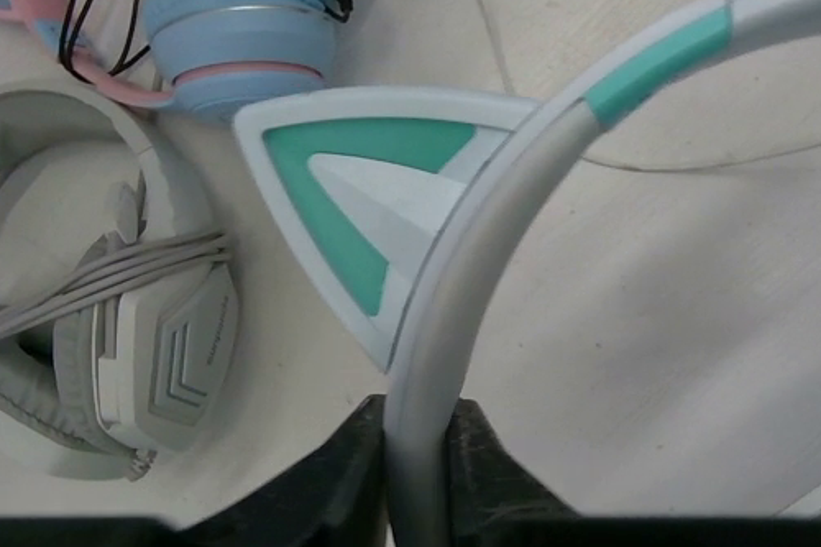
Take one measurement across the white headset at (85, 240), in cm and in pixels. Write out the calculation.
Actual span ≈ 19.4 cm
Edges: (85, 89), (85, 477)
Apparent span = 477 - 89 = 388 px
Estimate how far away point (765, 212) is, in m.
0.32
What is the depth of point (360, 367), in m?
0.37
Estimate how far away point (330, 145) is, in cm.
10.7
